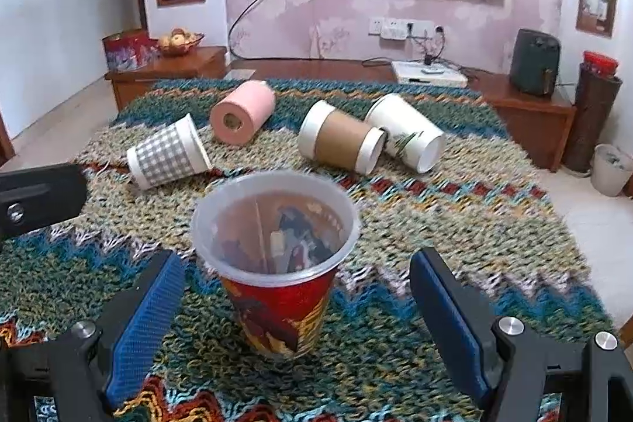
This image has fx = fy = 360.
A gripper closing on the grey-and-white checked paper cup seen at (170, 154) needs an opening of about 5.8 centimeters.
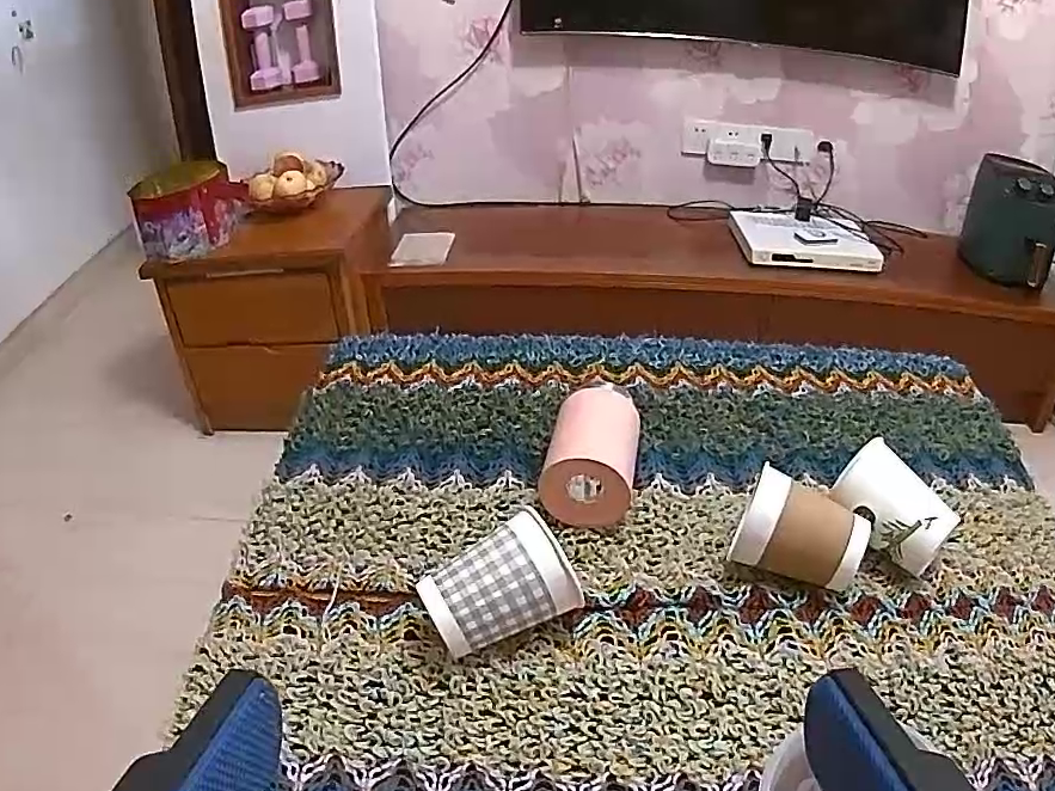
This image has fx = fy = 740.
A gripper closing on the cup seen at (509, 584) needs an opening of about 5.7 centimeters.
